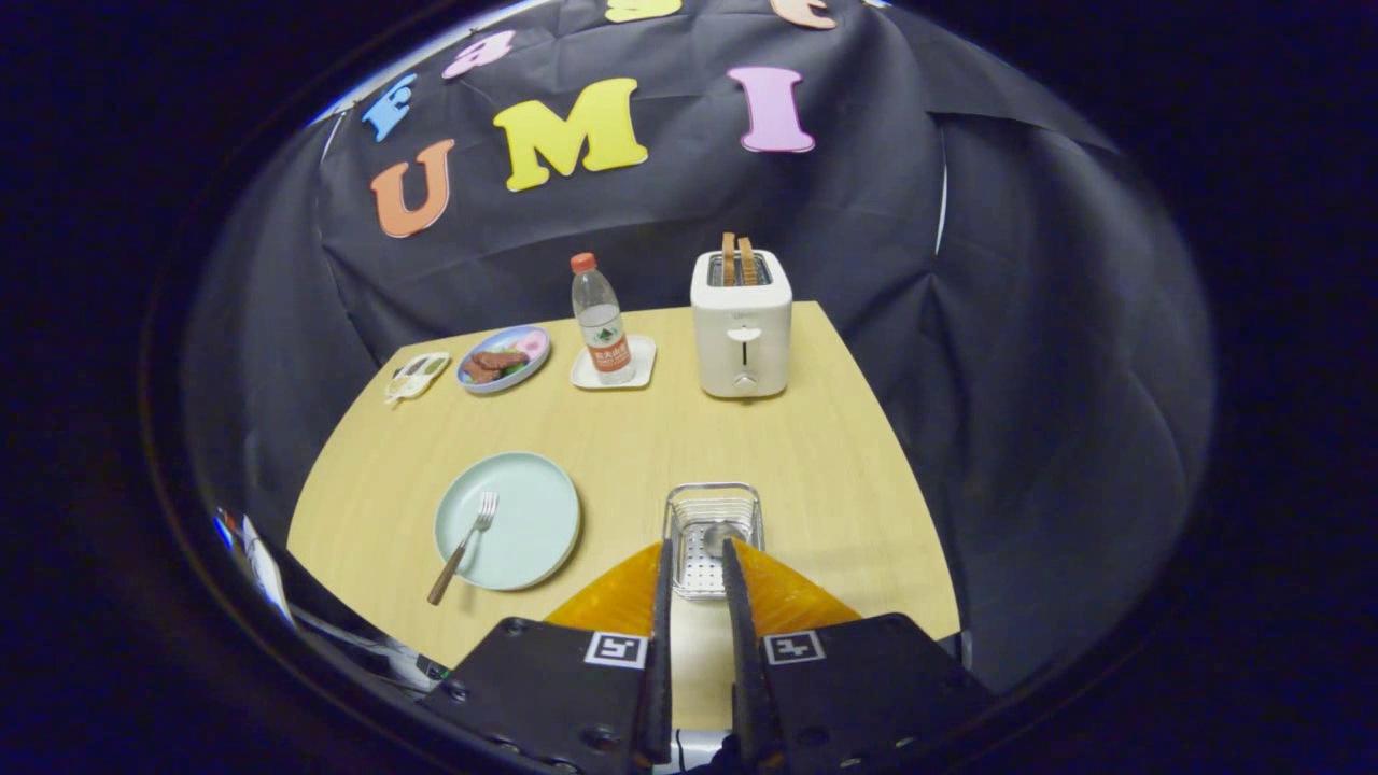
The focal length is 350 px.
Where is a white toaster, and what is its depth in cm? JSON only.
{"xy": [739, 310], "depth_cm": 37.9}
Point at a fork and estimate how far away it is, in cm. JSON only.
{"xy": [490, 496], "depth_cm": 36.6}
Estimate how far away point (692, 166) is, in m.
0.59
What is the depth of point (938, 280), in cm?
67.3
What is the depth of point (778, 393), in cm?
49.0
